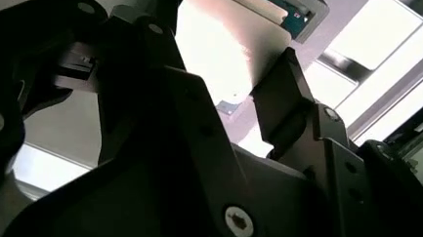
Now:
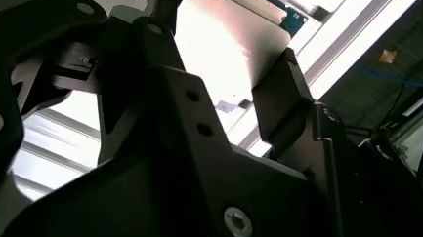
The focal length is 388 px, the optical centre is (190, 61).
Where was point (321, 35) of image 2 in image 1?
[357, 97]
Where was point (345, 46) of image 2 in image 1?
[386, 109]
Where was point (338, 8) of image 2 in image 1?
[381, 65]
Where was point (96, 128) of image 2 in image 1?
hidden
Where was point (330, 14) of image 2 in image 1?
[370, 72]
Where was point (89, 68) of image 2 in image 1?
on the gripper
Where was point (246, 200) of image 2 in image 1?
on the gripper
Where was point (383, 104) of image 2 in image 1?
hidden
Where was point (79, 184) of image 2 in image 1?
on the gripper
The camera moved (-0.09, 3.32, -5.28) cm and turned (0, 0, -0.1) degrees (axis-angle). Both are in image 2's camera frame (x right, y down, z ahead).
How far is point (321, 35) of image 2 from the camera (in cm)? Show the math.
Same point in image 1: (357, 97)
Lens distortion: small
Without the rotation = (357, 97) rotated by (0, 0, 0.1) degrees = (357, 97)
Shift in y = 97 - 35 = 62 px
Pixels from centre = 97 - 61 = 36 px
Depth = (focal length · move down - pixels from centre · move ahead) / shift = (388 · 3.32 - 36 · (-5.28)) / 62 = (1288.16 - (-190.08)) / 62 = 1478.24 / 62 = 23.8 cm
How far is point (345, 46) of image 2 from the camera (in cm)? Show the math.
Same point in image 1: (386, 109)
Lens distortion: small
Without the rotation = (386, 109) rotated by (0, 0, 0.1) degrees = (386, 109)
Shift in y = 109 - 46 = 63 px
Pixels from centre = 109 - 61 = 48 px
Depth = (focal length · move down - pixels from centre · move ahead) / shift = (388 · 3.32 - 48 · (-5.28)) / 63 = (1288.16 - (-253.44)) / 63 = 1541.6 / 63 = 24.5 cm
